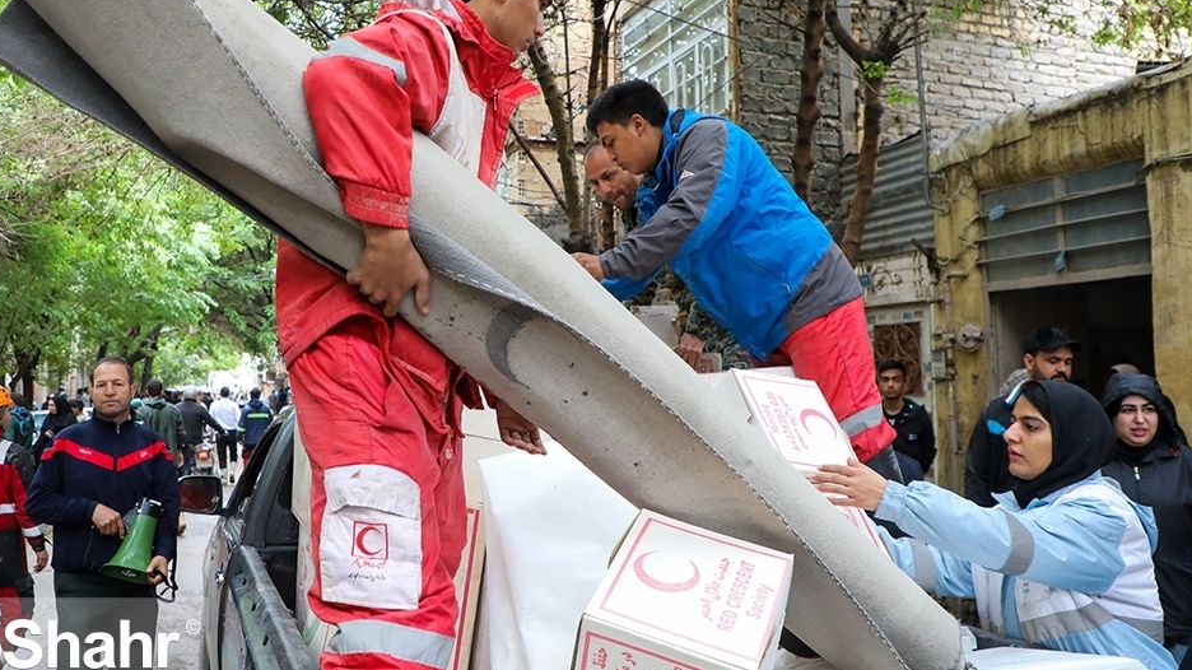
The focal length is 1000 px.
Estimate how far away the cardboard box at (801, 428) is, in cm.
248.8
